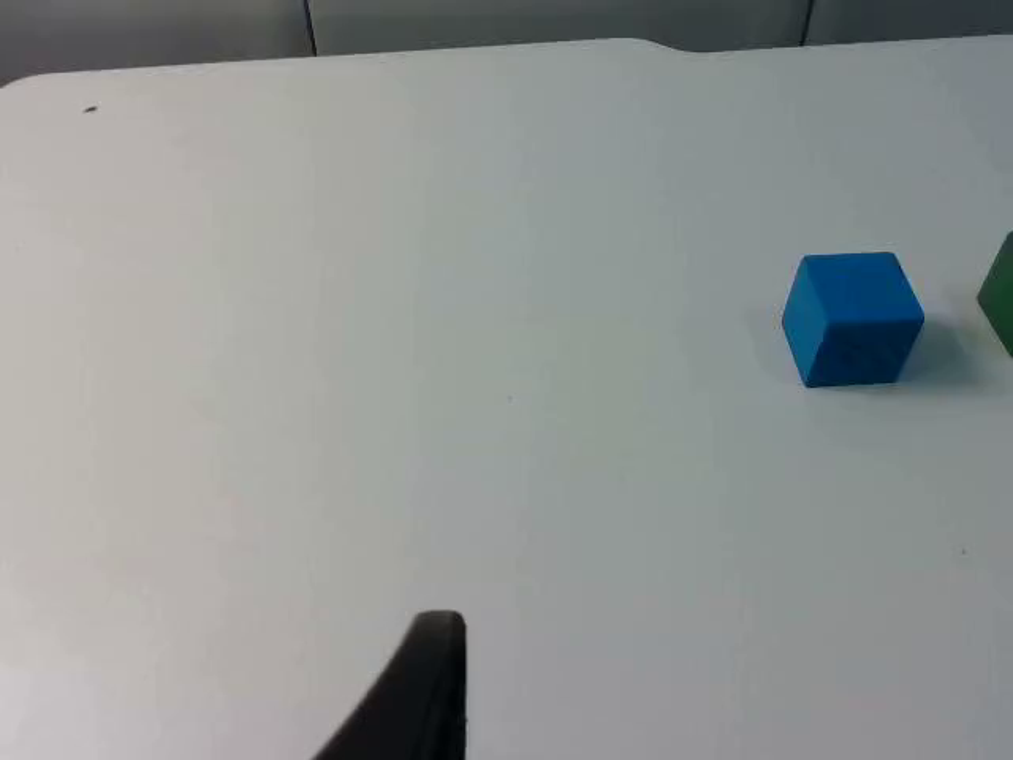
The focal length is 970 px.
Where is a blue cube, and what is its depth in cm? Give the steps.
Location: (852, 320)
Endpoints: (782, 322), (923, 315)
Apparent size = sqrt((923 - 782)**2 + (322 - 315)**2) = 141 px
Real size ~ 7.6 cm
Distance from the camera = focal length * real size / apparent size = 970 * 7.6 / 141 = 52.3 cm
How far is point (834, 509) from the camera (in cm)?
47.5
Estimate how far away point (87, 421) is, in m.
0.520
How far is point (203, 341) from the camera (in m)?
0.557
